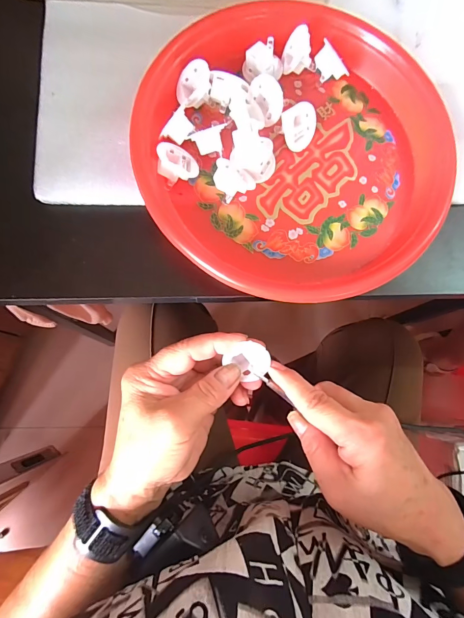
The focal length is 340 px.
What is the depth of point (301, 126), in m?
0.263
